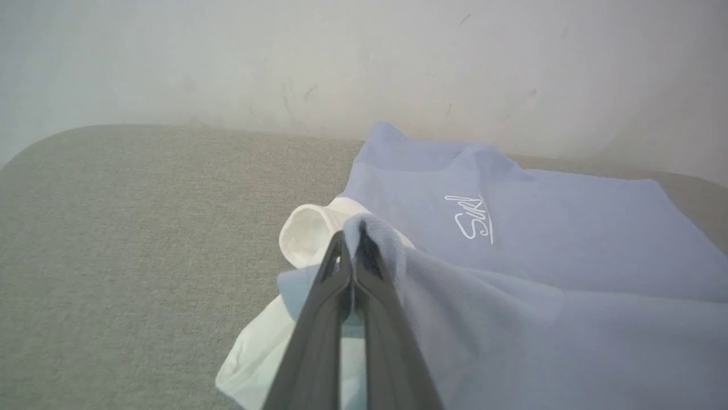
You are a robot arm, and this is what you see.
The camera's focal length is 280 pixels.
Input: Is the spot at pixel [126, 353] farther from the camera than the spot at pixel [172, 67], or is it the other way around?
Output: the spot at pixel [172, 67]
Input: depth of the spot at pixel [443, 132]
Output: approximately 51.4 cm
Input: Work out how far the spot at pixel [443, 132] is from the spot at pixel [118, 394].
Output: approximately 52.0 cm
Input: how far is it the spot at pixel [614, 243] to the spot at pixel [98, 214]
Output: approximately 49.5 cm
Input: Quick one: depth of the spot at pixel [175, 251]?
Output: approximately 22.4 cm
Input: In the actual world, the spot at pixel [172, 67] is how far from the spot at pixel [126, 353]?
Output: approximately 41.6 cm
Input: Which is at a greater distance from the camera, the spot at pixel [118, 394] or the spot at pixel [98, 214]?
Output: the spot at pixel [98, 214]
